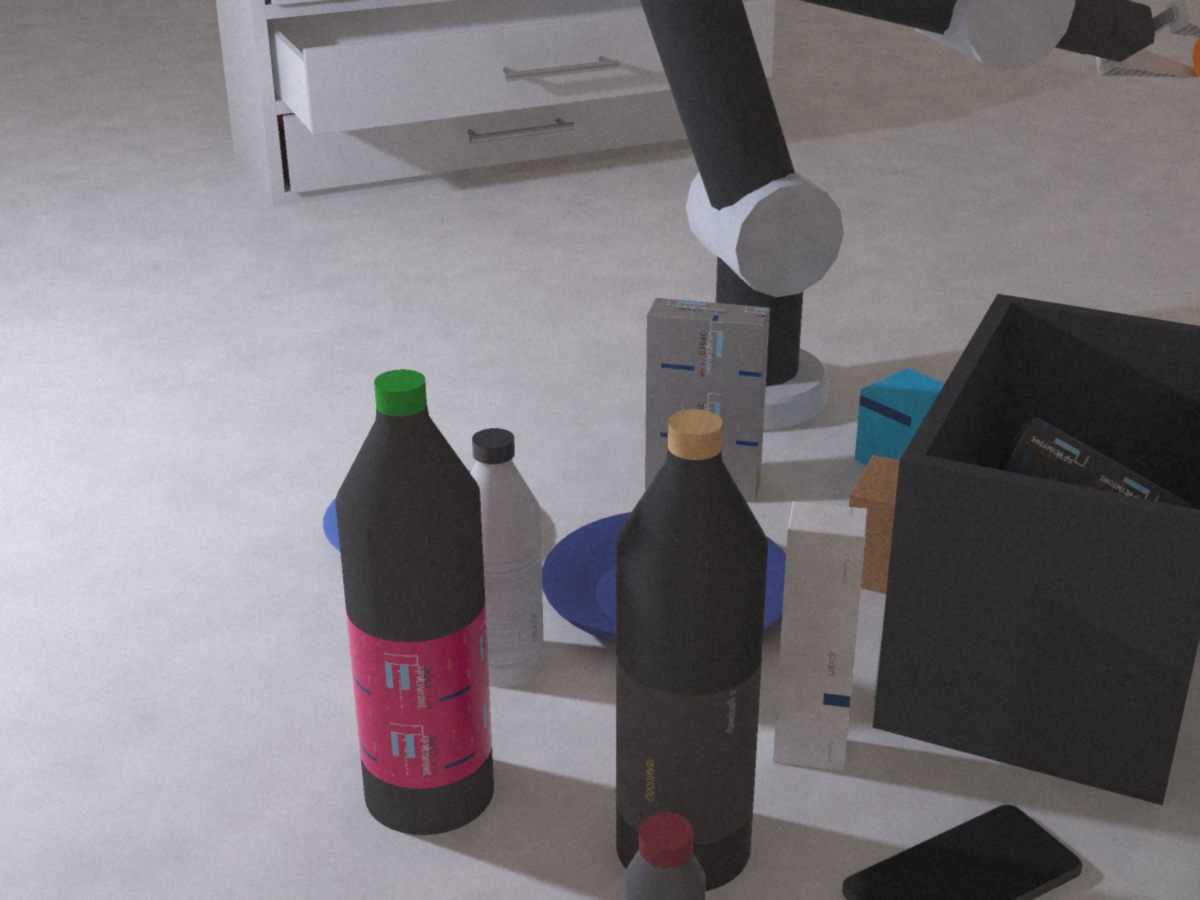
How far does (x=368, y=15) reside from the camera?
2.10m

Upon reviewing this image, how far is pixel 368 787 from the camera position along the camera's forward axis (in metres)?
1.04

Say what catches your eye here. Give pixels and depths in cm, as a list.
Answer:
- bottle [690, 652]: 89.4 cm
- phone [972, 863]: 99.4 cm

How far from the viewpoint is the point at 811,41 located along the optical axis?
111.07 inches

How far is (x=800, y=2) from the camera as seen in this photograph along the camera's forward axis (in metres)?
3.08

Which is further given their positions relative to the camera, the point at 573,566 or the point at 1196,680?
the point at 573,566

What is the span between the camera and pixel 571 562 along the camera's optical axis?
4.235 ft

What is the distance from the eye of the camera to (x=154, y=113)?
2449 mm

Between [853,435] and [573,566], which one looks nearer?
[573,566]

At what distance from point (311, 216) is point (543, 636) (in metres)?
1.02

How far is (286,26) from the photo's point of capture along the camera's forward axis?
2067 millimetres

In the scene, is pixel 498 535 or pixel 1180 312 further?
pixel 1180 312

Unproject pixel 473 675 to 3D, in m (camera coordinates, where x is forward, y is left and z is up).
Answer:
(0.992, 0.080, -0.143)

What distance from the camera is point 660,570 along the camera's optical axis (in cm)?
87.5

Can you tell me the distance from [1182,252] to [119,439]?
126.8 cm

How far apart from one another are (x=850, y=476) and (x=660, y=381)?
0.694 feet

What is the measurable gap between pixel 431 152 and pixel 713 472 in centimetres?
134.6

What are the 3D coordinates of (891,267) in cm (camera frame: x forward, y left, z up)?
(188.5, -35.0, 21.9)
